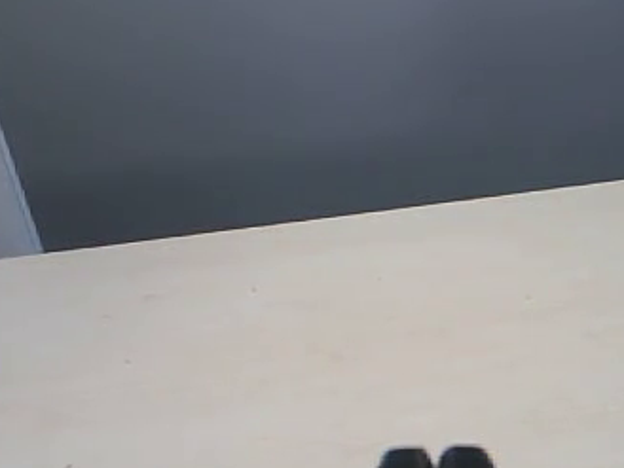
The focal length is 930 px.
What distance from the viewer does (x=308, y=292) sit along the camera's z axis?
626 millimetres

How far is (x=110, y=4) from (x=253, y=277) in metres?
0.375

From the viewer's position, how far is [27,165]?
970mm

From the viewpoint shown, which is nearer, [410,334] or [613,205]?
[410,334]

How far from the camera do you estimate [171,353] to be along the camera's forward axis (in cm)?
57.9

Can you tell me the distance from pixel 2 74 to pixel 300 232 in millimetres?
381

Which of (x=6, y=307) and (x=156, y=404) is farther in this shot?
(x=6, y=307)

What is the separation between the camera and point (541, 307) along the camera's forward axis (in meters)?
0.562

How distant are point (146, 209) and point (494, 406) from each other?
1.924 ft

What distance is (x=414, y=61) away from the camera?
0.917m

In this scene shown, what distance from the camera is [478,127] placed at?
3.101ft

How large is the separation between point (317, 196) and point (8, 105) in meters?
0.306

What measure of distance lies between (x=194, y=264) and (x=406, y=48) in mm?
347

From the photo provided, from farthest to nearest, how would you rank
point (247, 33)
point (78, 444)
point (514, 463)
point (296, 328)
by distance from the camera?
point (247, 33), point (296, 328), point (78, 444), point (514, 463)

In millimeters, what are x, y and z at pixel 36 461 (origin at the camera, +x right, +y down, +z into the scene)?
(-140, 117, 498)

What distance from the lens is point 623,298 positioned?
1.835 ft

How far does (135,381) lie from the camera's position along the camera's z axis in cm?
55.6

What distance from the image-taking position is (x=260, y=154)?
96.1cm

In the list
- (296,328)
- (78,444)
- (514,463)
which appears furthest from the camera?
(296,328)

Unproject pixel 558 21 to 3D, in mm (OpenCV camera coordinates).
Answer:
(240, -207, 898)

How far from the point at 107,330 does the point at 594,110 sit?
561 mm

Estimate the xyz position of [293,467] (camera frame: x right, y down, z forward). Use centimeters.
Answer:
(-0.9, 11.5, 45.9)

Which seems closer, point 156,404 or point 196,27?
point 156,404
